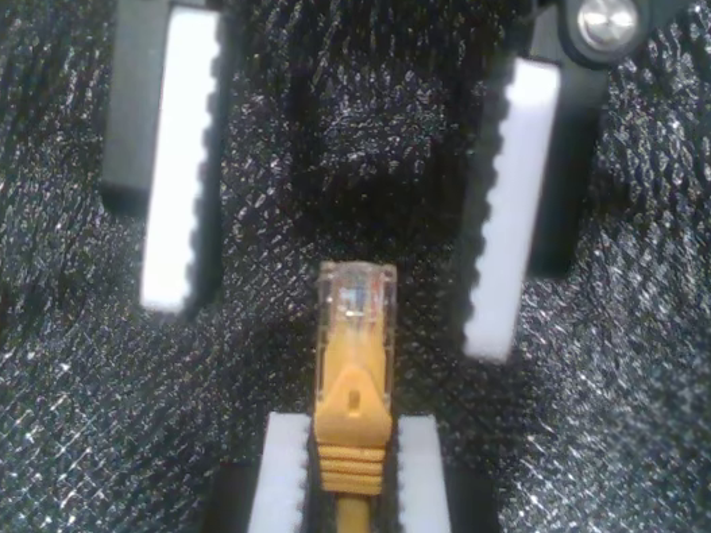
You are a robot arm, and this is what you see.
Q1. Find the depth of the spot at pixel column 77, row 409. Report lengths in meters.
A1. 0.394 meters.

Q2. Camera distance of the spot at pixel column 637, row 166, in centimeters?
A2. 36.5 centimeters.

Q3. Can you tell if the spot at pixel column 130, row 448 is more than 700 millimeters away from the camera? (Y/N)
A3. N.

